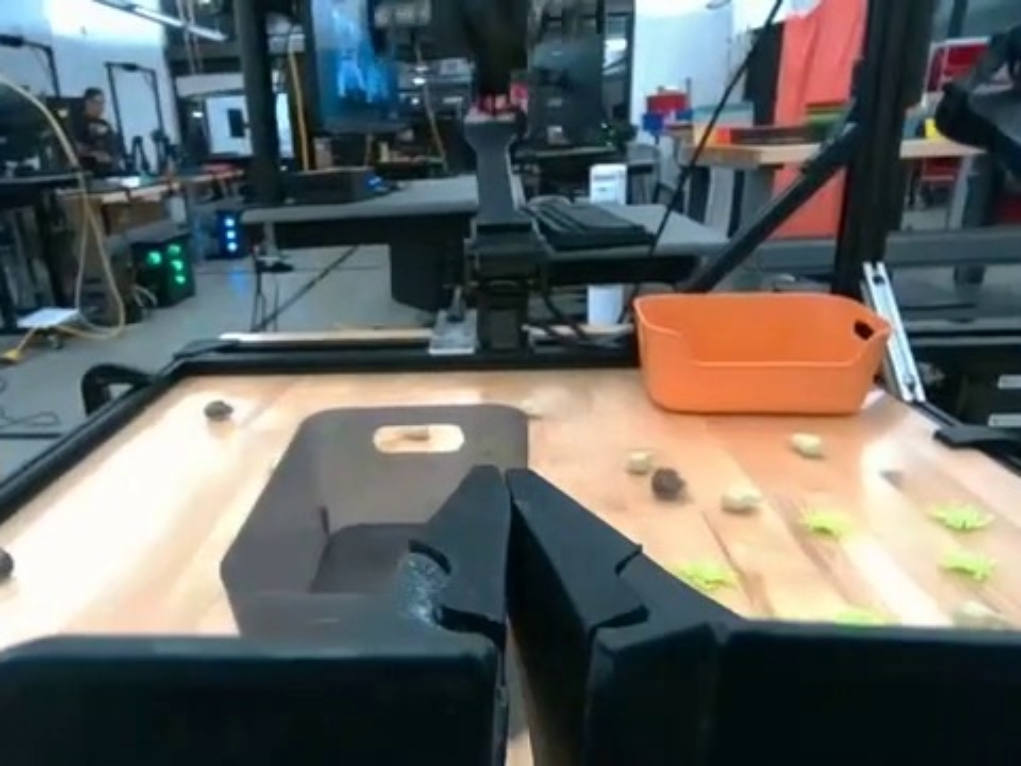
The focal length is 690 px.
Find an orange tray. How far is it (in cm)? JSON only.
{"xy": [805, 369], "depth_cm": 58.0}
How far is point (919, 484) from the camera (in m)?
0.480
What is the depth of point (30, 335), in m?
4.247
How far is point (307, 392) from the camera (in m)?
0.733
